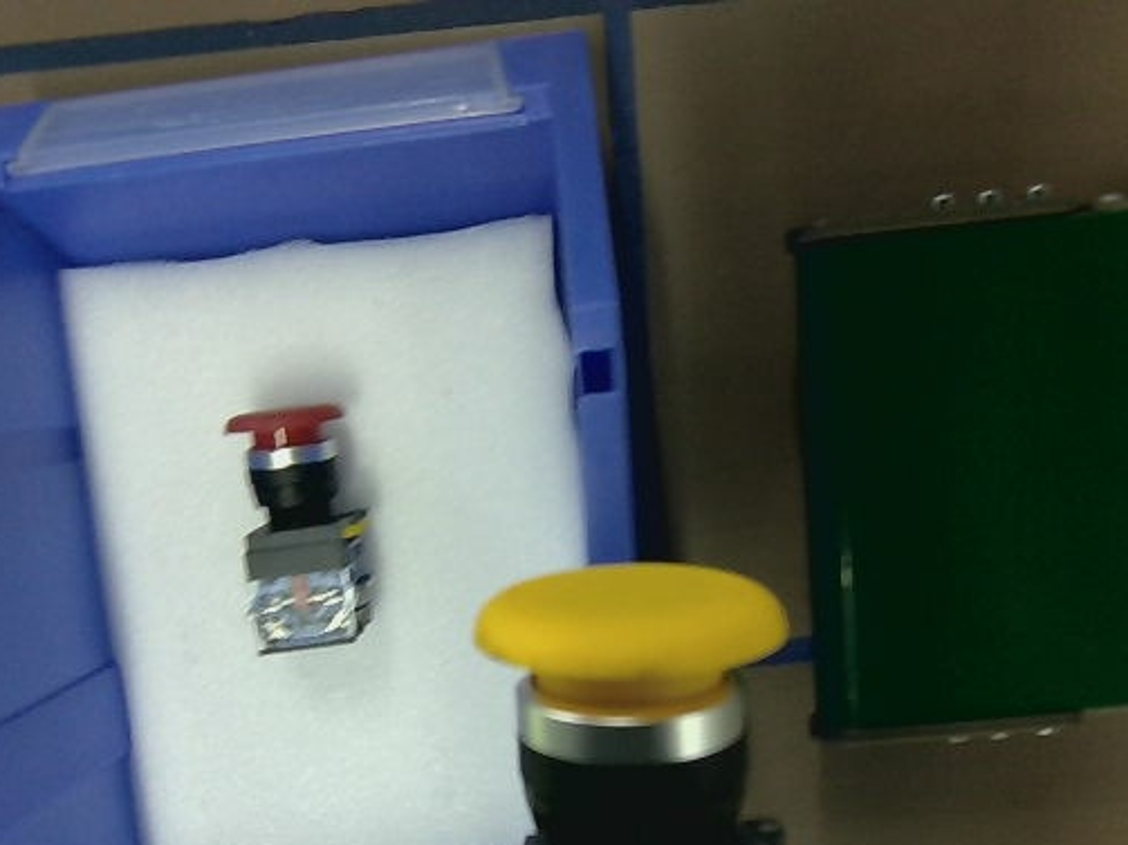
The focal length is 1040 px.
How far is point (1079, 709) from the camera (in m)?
0.328
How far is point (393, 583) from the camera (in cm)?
36.8
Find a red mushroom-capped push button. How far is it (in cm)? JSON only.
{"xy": [288, 426], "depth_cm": 32.6}
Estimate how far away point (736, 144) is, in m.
0.375
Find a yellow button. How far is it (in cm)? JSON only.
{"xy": [613, 637], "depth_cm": 12.6}
